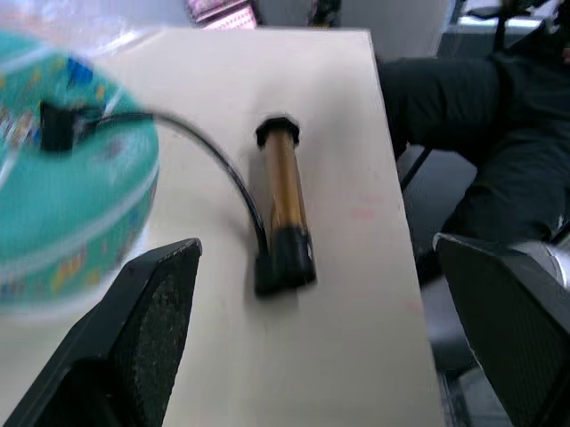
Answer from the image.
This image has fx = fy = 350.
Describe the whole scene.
A pale tabletop holds a rounded teal object with colorful markings and an amber cylinder with black ends, which looks like a small hand pump. A black hose runs between the two. Dark gripper fingers frame the lower part of the view, and someone in dark clothing is at the right.

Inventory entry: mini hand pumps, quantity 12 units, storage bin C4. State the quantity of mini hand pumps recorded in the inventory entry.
The entry records 12 units of mini hand pumps.

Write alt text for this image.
A blurry wrist-camera view of a teal rounded object joined by a black hose to an amber and black cylinder on a pale table.

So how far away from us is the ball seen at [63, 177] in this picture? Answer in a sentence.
The ball seen at [63, 177] has a depth from the camera of 18.0 centimetres.

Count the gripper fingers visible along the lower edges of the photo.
Two gripper fingers.

